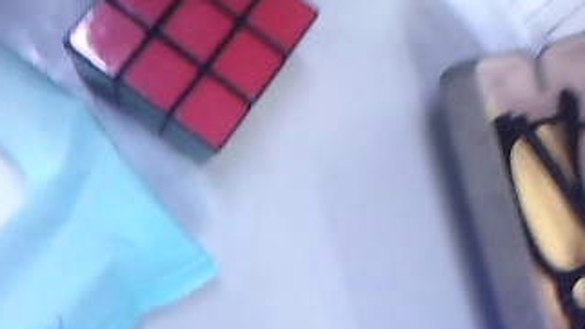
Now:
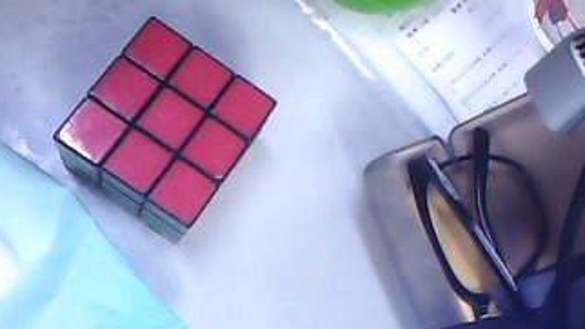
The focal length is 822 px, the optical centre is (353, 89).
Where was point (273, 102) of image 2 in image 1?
[314, 12]
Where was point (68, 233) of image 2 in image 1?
[80, 153]
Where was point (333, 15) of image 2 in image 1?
out of view
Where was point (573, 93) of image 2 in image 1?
moved
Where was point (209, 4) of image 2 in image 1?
out of view
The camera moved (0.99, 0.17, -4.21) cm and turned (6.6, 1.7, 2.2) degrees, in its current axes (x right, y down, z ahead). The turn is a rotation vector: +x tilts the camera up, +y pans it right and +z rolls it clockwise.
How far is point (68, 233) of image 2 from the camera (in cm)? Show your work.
Same point in image 1: (80, 153)
Lens distortion: small
With the camera's turn undone = (80, 153) rotated by (-6.6, -1.7, -2.2) degrees = (52, 262)
Shift in y = 262 - 233 = 29 px
Pixels from centre = 262 - 89 = 173 px
Depth = (focal length × move down - pixels from centre × move ahead) / shift = (822 × 0.17 - 173 × (-4.21)) / 29 = (139.74 - (-728.33)) / 29 = 868.07 / 29 = 29.9 cm
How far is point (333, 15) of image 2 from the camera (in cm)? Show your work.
Same point in image 1: out of view, so can't triangulate
Depth ≈ 38.5 cm
